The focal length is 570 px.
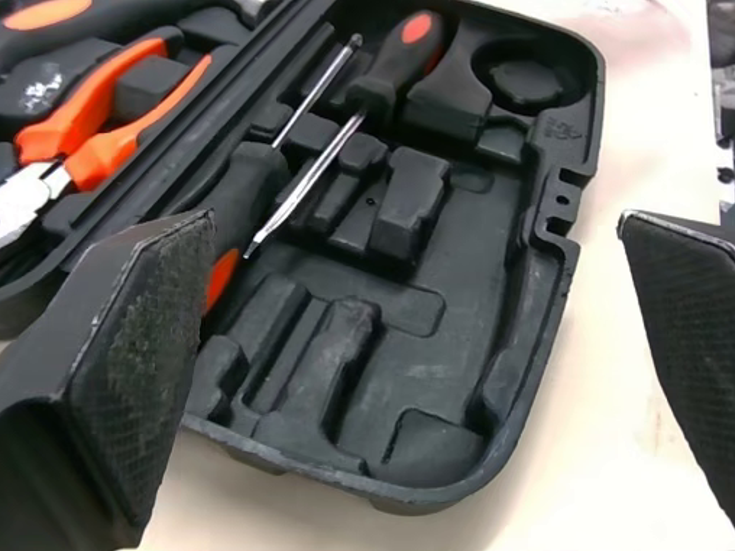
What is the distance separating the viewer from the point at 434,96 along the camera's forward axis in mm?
243

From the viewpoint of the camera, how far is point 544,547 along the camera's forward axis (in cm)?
16.8

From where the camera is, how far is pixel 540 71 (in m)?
0.278

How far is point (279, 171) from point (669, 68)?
0.286 meters

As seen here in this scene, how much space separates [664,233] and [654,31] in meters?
0.380

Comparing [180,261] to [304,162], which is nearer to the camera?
[180,261]

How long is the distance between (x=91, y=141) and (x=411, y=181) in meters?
0.124

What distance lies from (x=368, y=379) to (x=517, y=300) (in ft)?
0.186

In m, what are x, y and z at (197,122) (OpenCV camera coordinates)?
(-0.065, -0.059, 0.221)

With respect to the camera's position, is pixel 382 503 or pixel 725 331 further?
pixel 382 503

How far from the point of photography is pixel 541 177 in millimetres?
220

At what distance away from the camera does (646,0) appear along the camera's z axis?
41.9 centimetres

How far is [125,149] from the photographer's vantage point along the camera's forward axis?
0.221 metres

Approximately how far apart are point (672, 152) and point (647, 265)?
254 millimetres

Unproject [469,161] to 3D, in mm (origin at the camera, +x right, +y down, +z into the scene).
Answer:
(45, -50, 248)

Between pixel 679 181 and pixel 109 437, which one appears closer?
pixel 109 437

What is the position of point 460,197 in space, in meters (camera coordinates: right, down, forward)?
(0.039, -0.033, 0.240)

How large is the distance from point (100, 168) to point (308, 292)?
3.63 inches

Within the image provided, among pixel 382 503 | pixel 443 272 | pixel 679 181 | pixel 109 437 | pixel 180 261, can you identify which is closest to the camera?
pixel 109 437

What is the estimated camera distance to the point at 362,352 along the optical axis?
0.188 m

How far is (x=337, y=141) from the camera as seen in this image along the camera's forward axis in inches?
9.00

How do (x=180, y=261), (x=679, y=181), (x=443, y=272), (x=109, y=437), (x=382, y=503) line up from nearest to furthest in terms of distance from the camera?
(x=109, y=437), (x=180, y=261), (x=382, y=503), (x=443, y=272), (x=679, y=181)

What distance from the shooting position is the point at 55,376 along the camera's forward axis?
0.057 m
